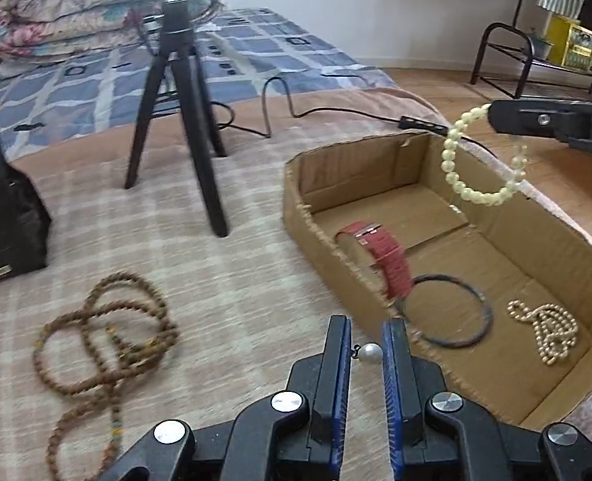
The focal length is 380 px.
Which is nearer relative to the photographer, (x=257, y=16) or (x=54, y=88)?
(x=54, y=88)

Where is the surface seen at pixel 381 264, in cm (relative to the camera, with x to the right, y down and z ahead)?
(5.1, 1.5, 22.6)

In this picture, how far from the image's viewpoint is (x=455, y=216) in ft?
1.099

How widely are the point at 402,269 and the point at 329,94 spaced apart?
1.340 ft

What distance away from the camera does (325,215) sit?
1.094ft

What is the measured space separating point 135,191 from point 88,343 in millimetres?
180

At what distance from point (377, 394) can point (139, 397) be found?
0.490 ft

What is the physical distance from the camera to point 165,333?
0.791 ft

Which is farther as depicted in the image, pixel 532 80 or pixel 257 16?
pixel 532 80

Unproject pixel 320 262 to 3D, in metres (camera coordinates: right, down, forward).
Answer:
(0.017, 0.015, 0.266)

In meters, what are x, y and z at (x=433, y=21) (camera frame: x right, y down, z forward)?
(0.681, -1.162, 1.652)

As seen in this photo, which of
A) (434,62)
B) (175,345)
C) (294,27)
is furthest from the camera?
(434,62)

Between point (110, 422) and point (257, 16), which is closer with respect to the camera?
point (110, 422)

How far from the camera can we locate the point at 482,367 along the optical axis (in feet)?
0.721

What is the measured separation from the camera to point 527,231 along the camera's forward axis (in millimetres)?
277

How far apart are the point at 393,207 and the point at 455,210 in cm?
6.3

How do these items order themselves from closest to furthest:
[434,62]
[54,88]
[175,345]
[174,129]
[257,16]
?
[175,345]
[174,129]
[54,88]
[257,16]
[434,62]

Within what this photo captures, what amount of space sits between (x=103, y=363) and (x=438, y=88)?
1.780 meters

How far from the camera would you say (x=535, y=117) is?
14.3 cm

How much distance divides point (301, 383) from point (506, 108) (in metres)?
0.161

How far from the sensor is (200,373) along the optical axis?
22.6cm

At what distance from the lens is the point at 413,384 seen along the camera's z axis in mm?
83

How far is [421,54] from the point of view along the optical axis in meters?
1.776
